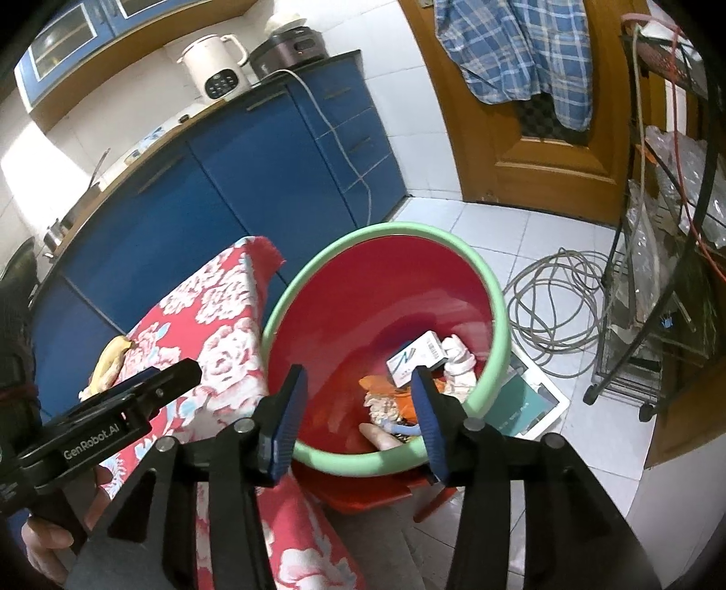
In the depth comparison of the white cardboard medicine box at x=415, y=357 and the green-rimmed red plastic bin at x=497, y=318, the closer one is the green-rimmed red plastic bin.
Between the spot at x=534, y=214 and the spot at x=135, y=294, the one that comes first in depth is the spot at x=135, y=294.
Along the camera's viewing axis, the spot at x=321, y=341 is 365 mm out.
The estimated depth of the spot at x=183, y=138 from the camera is 528 mm.
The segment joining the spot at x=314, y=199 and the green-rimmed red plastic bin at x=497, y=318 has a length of 859 mm.
